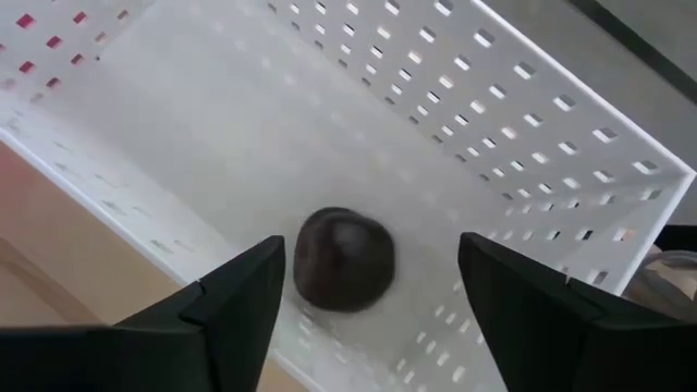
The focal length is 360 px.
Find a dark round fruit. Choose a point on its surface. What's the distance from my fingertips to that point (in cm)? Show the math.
Where the fingertips would meet: pixel (381, 253), depth: about 10.9 cm
Dark round fruit: pixel (343, 259), depth: about 20.1 cm
Ahead = object depth - fingertip depth = 20.1 - 10.9 = 9.2 cm
Right of the fingertips: about -1.2 cm
Down from the fingertips: about 1.9 cm
Distance = sqrt(ahead^2 + right^2 + down^2) = sqrt(9.2^2 + (-1.2)^2 + 1.9^2) = 9.5 cm
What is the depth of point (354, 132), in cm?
23.7
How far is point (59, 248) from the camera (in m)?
0.217
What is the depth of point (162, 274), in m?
0.220
